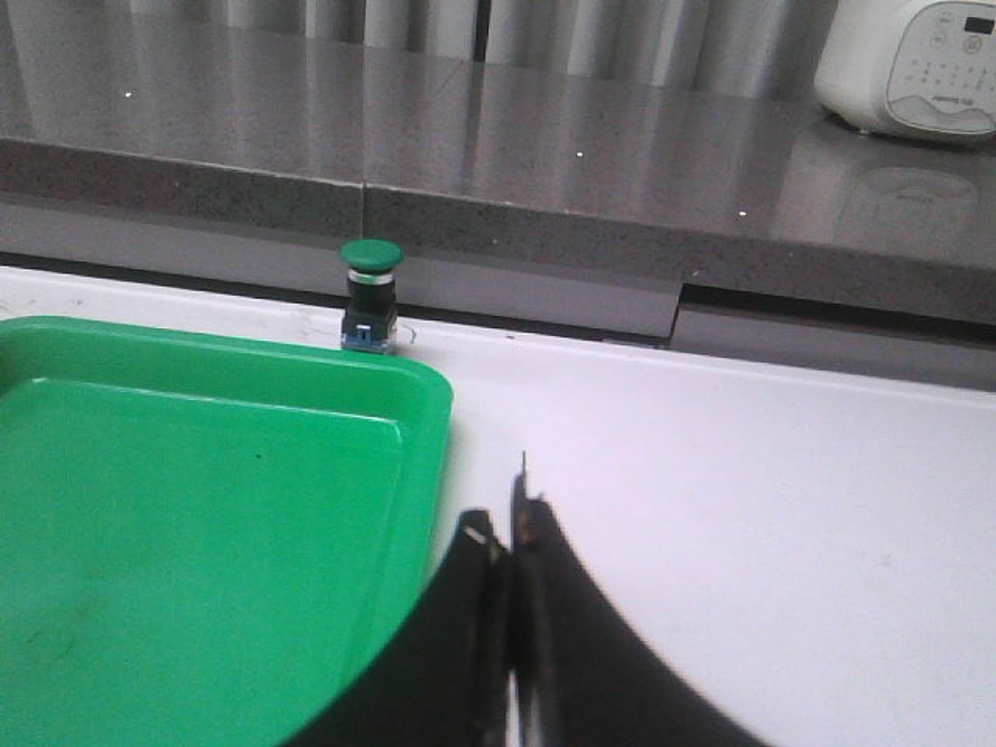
Question: Is the green tray at <220, 498> less than 60 centimeters away from the gripper tips or not? (yes/no)
Answer: Yes

Question: What's the fingertip-to-target distance if the target is the green button at <368, 256>?
Answer: That's about 36.3 centimeters.

